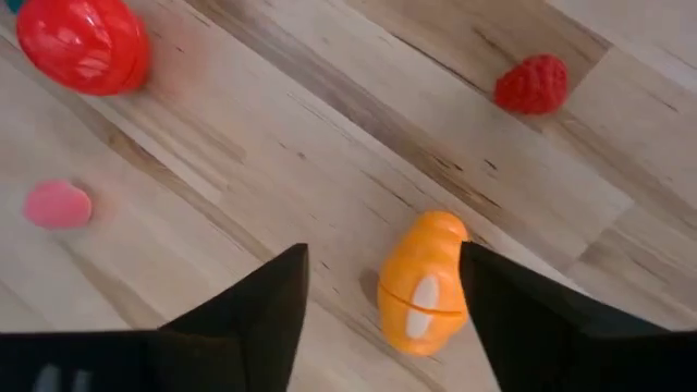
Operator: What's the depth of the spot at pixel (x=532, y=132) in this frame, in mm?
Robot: 156
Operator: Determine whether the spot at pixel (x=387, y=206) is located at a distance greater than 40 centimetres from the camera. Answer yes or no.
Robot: No
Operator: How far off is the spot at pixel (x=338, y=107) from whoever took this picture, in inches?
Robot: 7.0
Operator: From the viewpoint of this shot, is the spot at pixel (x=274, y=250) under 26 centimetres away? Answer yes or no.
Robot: Yes
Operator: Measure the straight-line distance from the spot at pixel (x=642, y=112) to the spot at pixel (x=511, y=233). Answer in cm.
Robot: 7.2
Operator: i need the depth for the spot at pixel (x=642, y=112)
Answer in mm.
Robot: 144
